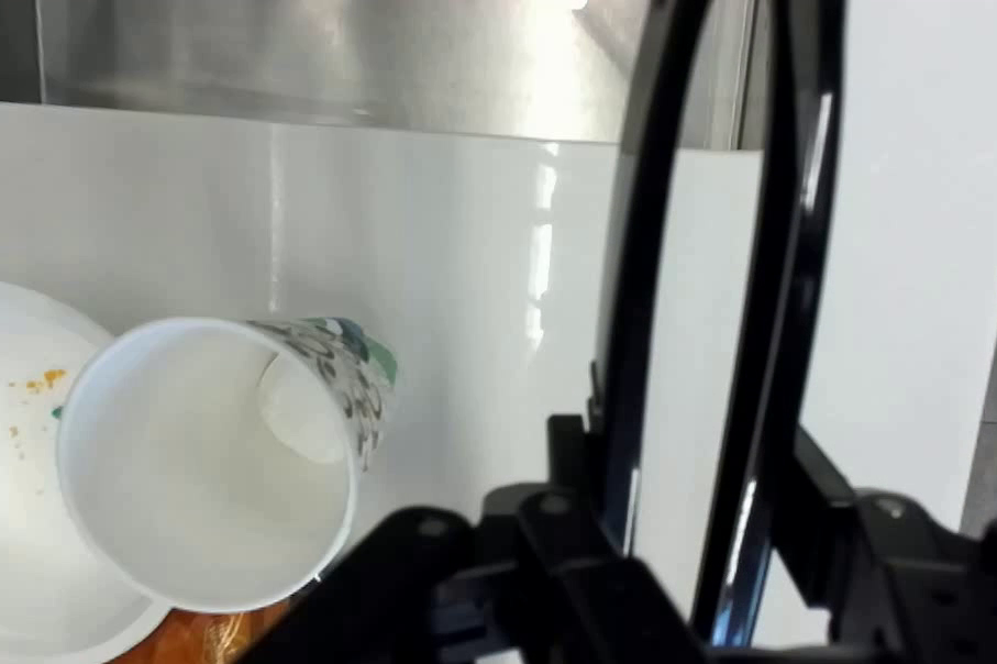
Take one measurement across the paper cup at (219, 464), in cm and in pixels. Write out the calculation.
True span ≈ 8.9 cm
Opposite edges: (58, 463), (365, 466)
Apparent span = sqrt((365 - 58)^2 + (466 - 463)^2) = 307 px
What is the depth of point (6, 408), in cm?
35.5
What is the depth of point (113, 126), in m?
0.327
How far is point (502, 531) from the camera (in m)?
0.127
